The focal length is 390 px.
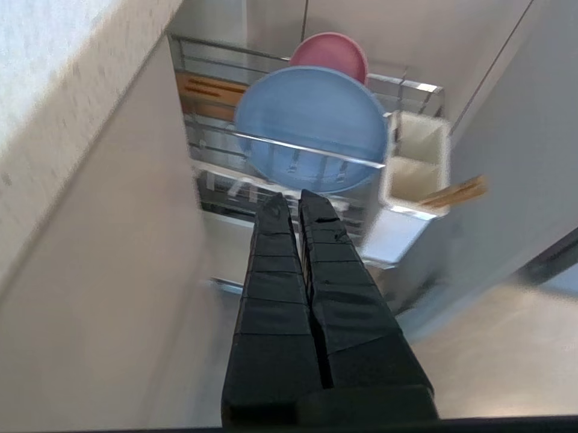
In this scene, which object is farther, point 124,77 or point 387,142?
point 387,142

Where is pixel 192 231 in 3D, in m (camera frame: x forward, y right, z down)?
(0.506, -0.126, 0.019)

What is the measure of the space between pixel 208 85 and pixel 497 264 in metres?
0.451

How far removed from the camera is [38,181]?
160 mm

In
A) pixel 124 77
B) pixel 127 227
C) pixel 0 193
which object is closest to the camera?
pixel 0 193

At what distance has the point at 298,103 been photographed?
48.5 centimetres

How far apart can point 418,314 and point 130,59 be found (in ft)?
2.133

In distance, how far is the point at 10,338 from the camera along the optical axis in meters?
0.172

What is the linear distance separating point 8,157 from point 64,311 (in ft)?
0.367

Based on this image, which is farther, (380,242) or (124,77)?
(380,242)

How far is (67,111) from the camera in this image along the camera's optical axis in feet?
0.546

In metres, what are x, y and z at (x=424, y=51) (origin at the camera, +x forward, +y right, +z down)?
(0.674, 0.225, -0.276)

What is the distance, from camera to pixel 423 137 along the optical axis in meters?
0.563

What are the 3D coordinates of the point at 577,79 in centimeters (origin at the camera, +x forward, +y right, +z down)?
(43.5, 30.2, -14.4)

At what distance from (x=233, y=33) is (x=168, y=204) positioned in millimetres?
378

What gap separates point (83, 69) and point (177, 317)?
0.396 m

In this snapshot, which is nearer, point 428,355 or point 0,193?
point 0,193

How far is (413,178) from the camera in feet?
1.702

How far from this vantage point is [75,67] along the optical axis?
16.3 cm

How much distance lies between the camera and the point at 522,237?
0.452 meters

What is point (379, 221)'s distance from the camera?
0.520 meters

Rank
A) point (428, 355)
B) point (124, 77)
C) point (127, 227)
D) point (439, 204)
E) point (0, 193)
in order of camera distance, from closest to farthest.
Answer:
point (0, 193), point (124, 77), point (127, 227), point (439, 204), point (428, 355)

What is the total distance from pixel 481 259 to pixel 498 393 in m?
0.565
